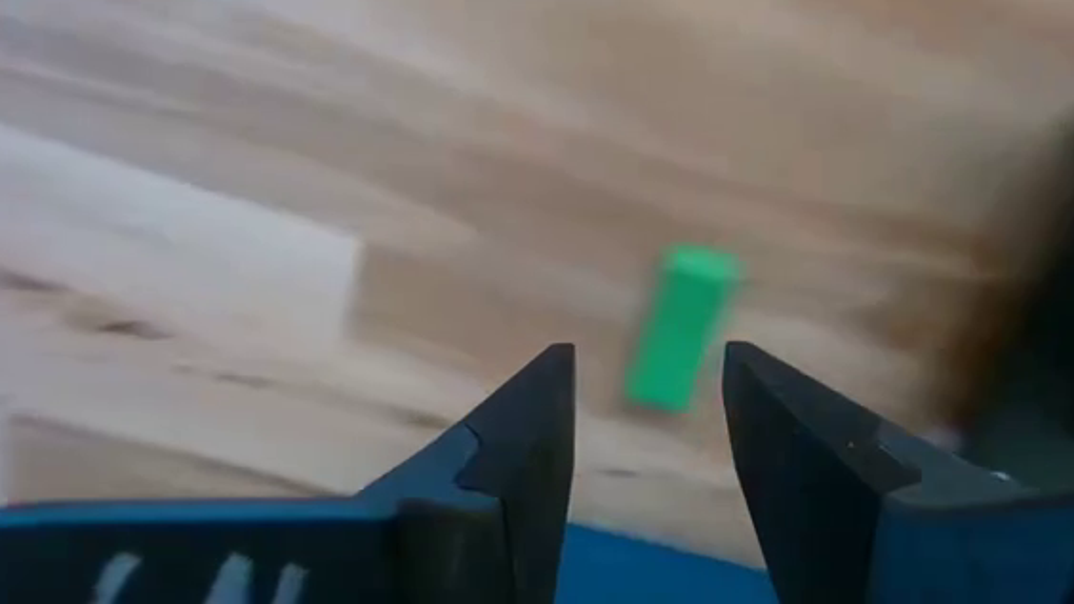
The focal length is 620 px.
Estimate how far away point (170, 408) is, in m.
0.201
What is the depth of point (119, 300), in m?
0.192
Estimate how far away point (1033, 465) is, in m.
0.184
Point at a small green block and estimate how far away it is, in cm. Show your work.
Location: (703, 271)
Edges: (656, 406), (709, 249)
Size in the image = sqrt((709 - 656)^2 + (406 - 249)^2) = 166 px
Real size: about 5.3 cm
Depth = focal length * real size / size in the image = 620 * 5.3 / 166 = 19.8 cm
